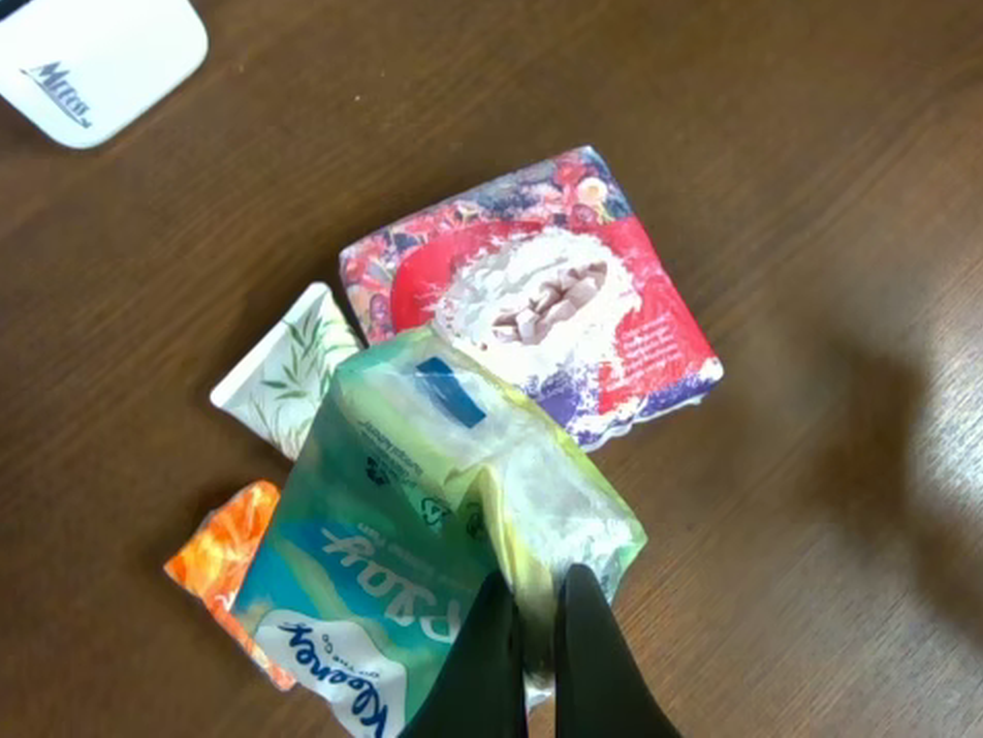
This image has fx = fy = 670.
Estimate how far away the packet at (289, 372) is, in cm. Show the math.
Physical size ≈ 6.8 cm
Endpoints: (251, 428), (336, 307)
Size in pixels = √((336 - 251)² + (428 - 307)²) = 148 px
Distance = focal length × physical size / size in pixels = 670 × 6.8 / 148 = 30.8 cm
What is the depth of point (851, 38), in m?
0.398
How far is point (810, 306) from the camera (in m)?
0.366
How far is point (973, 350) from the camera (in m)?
0.374
